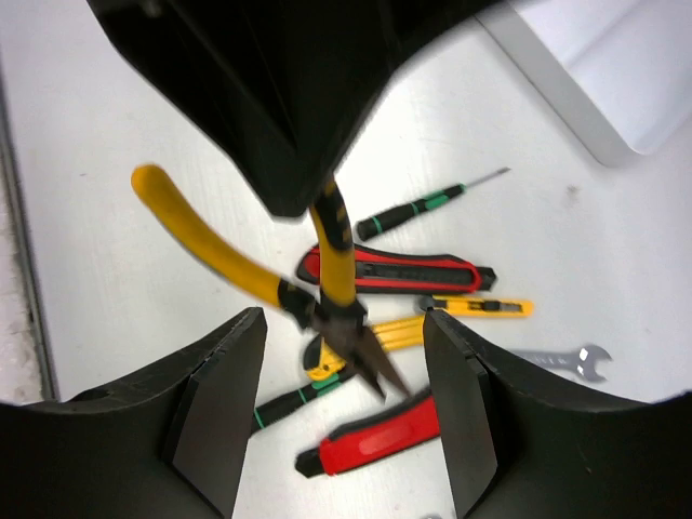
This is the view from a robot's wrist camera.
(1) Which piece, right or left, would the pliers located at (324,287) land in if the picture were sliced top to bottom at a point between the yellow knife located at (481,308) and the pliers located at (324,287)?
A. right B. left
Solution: B
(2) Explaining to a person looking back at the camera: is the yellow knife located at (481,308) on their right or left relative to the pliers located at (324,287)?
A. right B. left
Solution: B
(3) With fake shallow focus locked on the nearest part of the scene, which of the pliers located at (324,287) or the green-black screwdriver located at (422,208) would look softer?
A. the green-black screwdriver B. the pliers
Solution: A
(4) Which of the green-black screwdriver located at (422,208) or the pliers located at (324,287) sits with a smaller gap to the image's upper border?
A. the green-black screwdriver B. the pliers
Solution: A
